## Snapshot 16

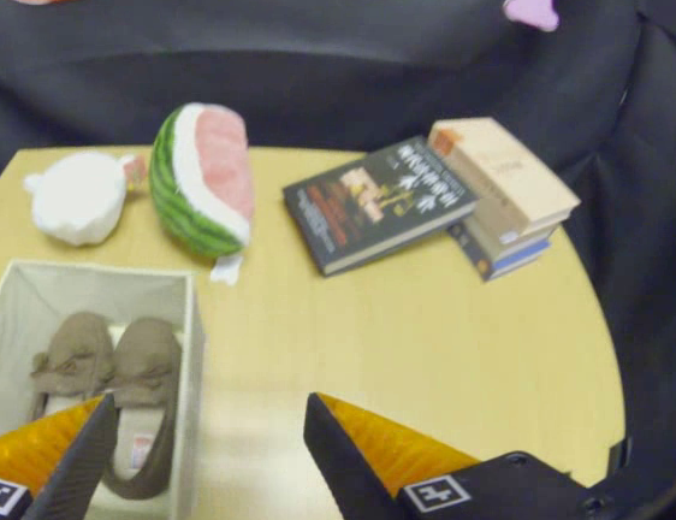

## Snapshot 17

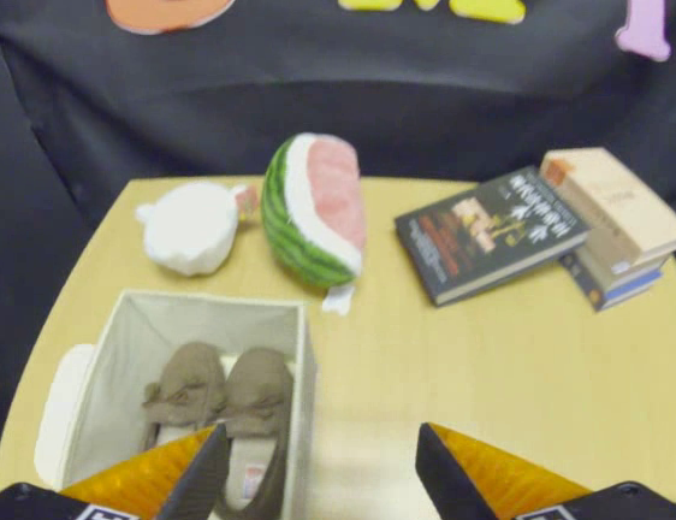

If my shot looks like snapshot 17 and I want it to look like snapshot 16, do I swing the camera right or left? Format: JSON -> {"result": "right"}
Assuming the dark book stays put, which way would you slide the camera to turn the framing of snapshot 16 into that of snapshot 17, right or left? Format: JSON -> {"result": "left"}
